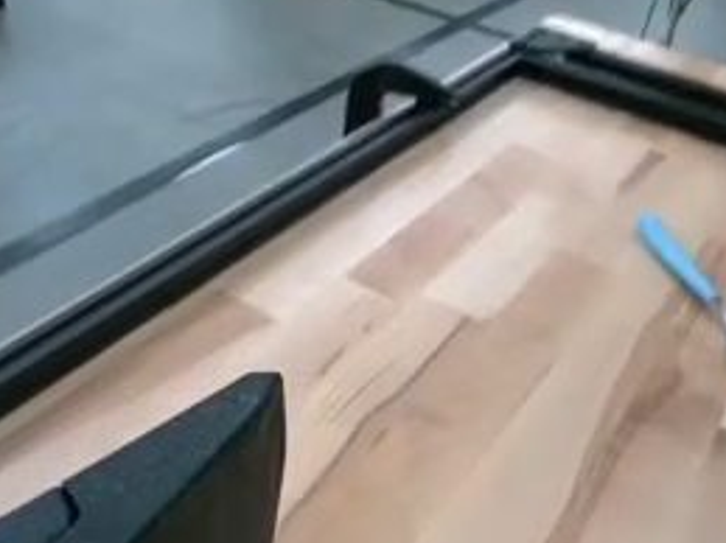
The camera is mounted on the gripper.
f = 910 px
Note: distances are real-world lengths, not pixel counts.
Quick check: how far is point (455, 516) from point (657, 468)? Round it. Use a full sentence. distance from point (455, 516) to point (657, 468) is roughly 10 centimetres
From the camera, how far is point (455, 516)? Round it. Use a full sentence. The distance between the lens and point (455, 516) is 39 centimetres.
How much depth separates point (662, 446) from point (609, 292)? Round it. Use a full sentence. The difference in camera distance, point (609, 292) minus point (662, 446), is 10 centimetres.
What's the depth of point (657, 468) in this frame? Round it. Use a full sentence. From the viewpoint of this photo, point (657, 468) is 42 centimetres away.
